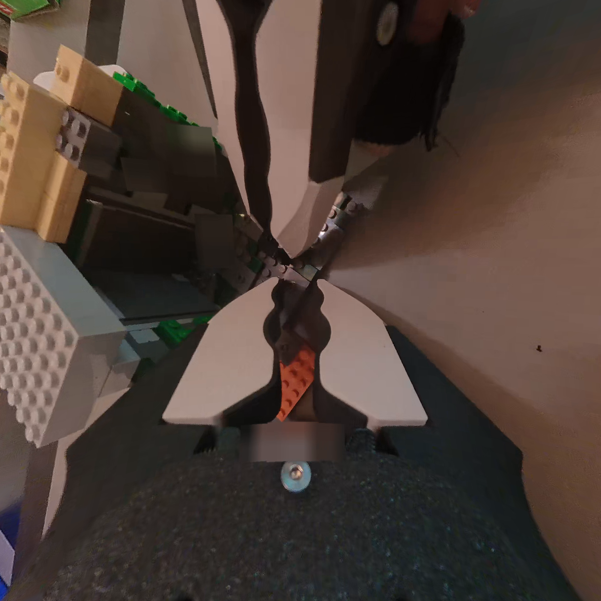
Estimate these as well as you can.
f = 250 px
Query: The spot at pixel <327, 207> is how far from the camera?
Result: 97 mm.
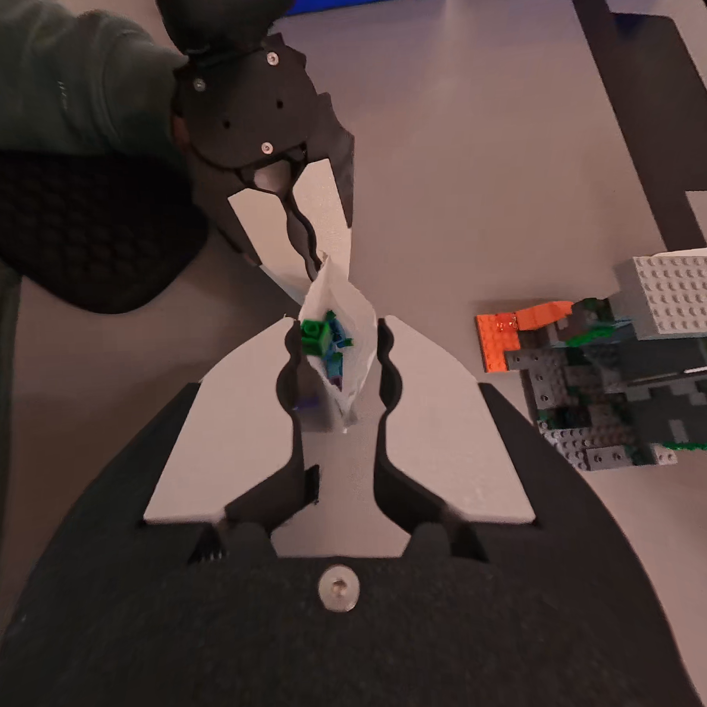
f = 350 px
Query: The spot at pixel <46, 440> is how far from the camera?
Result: 221 mm.
